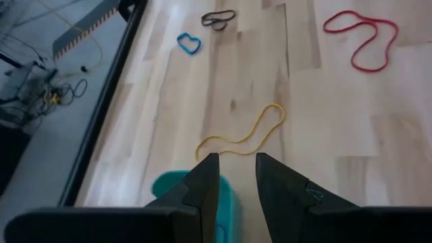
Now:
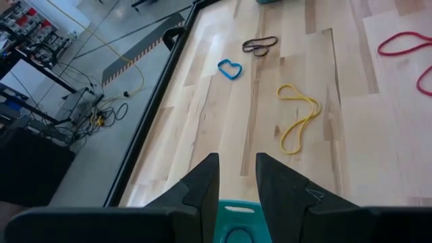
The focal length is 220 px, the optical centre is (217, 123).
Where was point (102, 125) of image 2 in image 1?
[58, 103]
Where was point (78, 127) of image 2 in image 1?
[30, 106]
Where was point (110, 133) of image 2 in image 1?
[68, 112]
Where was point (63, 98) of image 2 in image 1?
[6, 74]
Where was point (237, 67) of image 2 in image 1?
[196, 42]
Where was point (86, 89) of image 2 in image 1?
[35, 63]
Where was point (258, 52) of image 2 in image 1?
[217, 26]
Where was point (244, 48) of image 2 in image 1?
[203, 22]
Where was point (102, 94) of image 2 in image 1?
[56, 69]
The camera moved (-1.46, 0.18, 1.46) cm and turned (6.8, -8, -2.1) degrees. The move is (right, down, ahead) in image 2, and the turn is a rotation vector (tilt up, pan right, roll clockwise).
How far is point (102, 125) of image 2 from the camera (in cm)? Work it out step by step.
In image 1: (58, 103)
Lens distortion: small
With the camera's turn undone = (58, 103) rotated by (-6.8, 8, 2.1) degrees = (102, 125)
Parallax in x = 102 - 102 = 0 px, too small to triangulate
Depth by eye ≈ 243.1 cm
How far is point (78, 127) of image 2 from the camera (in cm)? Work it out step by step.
In image 1: (30, 106)
Lens distortion: small
With the camera's turn undone = (30, 106) rotated by (-6.8, 8, 2.1) degrees = (78, 127)
Parallax in x = 78 - 78 = 0 px, too small to triangulate
Depth by eye ≈ 270.4 cm
